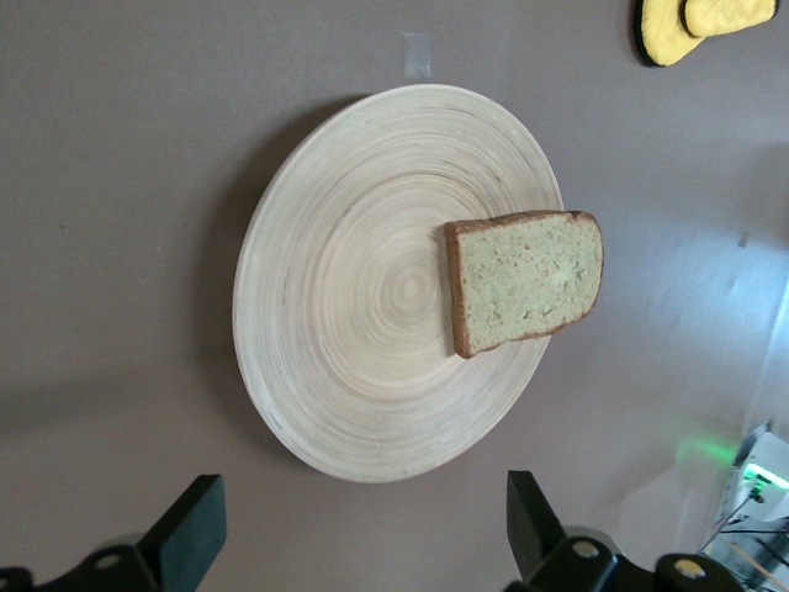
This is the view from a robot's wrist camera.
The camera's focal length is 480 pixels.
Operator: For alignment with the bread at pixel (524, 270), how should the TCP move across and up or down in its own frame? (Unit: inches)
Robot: Right by 4.6 in; up by 2.6 in
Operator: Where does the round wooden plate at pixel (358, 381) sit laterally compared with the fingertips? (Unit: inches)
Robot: Left by 0.8 in
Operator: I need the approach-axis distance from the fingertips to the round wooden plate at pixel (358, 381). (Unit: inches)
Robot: 8.1 in
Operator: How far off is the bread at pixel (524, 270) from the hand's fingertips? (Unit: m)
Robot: 0.281 m
